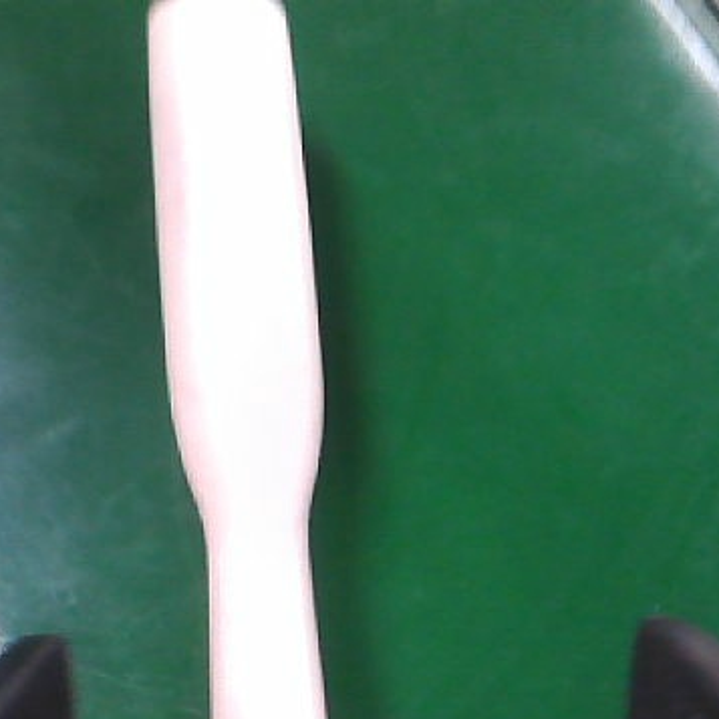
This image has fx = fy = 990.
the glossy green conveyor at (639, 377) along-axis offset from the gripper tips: 21.1 cm
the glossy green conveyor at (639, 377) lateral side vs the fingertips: right
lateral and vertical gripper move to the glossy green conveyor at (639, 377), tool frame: 9.8 cm right and 2.5 cm down
